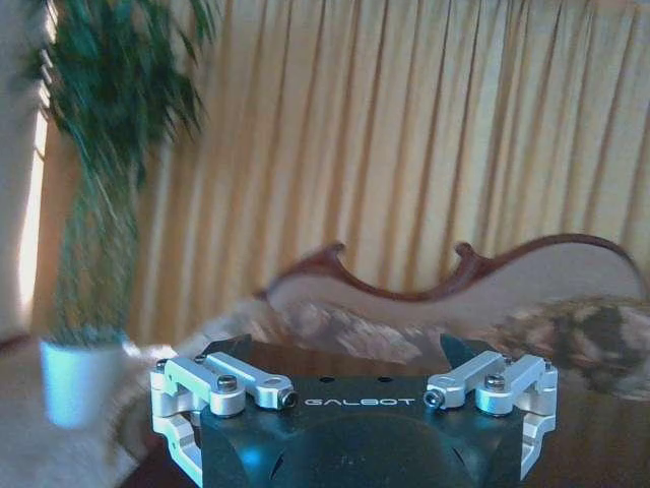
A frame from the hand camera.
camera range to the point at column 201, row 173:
2.31 m
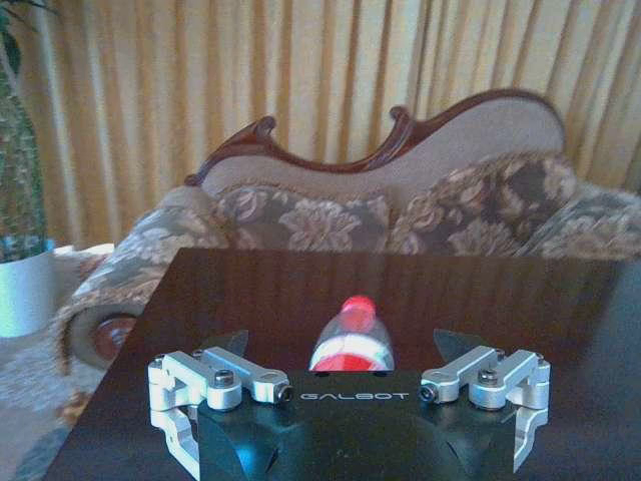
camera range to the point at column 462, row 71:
2.17 m
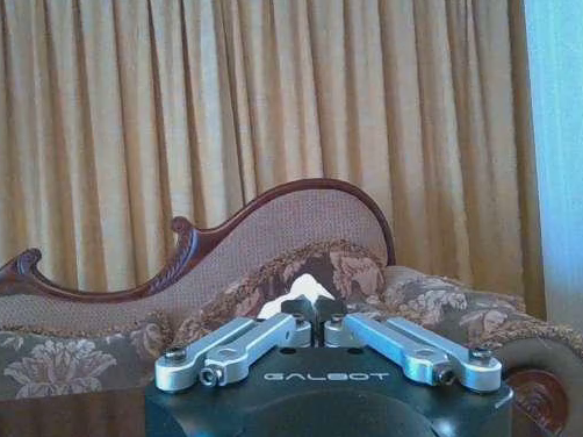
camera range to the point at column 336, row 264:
1.47 m
